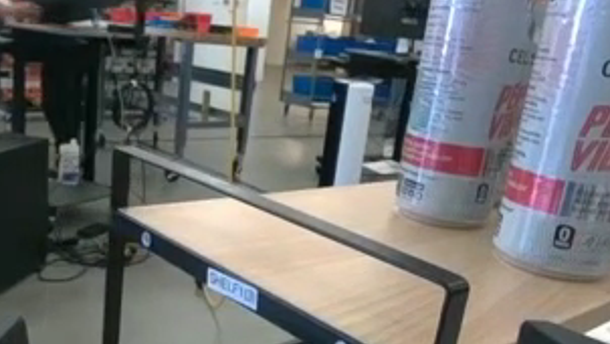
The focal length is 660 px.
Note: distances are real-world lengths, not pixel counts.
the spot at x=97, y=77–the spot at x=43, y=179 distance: 29.7 inches
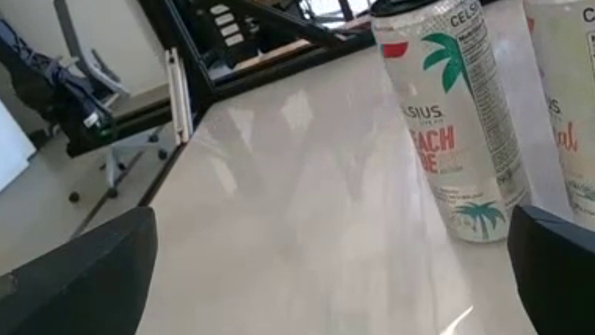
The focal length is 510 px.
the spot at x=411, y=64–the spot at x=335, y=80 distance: 17.0 inches
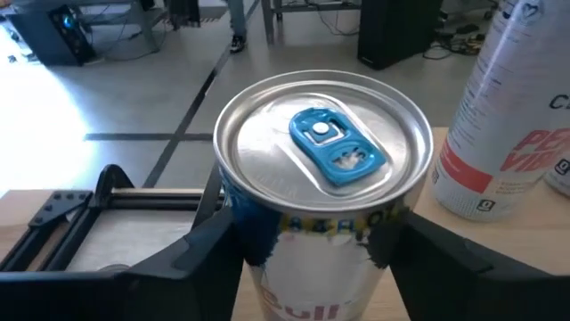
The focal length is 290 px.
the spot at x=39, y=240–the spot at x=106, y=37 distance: 132.1 inches
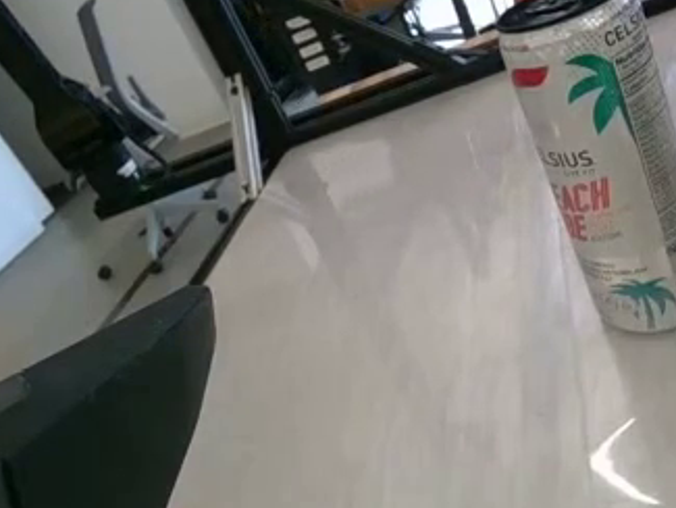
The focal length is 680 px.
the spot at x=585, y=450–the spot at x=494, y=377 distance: 2.8 inches
